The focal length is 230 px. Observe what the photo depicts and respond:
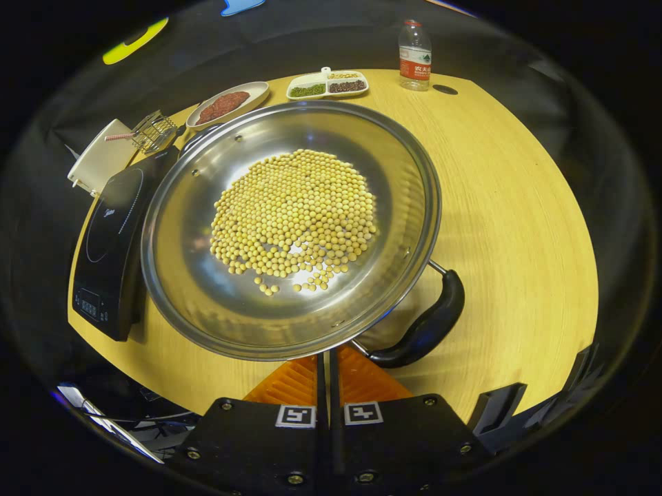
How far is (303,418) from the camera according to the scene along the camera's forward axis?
5.6 centimetres

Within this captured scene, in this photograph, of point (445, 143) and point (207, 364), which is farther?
point (445, 143)

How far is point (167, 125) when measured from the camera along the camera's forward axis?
359mm

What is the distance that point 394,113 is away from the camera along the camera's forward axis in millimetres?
286

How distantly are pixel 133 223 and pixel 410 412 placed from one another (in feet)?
1.193

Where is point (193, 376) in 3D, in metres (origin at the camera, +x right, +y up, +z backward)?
(-0.153, -0.161, -0.180)

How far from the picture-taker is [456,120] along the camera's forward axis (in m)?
0.264

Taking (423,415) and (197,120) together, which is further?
(197,120)

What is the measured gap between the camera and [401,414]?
57 mm

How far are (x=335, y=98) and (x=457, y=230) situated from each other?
0.331 m

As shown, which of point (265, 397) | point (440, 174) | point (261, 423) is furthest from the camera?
point (440, 174)

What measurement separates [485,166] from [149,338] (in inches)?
20.00

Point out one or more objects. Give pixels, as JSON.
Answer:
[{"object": "table", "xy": [517, 227]}, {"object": "cooktop", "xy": [114, 235]}]

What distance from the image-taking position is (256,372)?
0.175m

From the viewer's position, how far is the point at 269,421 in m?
0.053

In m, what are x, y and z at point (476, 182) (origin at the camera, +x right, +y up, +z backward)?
(0.170, 0.091, -0.218)

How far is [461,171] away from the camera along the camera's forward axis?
226 millimetres

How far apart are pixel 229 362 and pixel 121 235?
0.256 metres
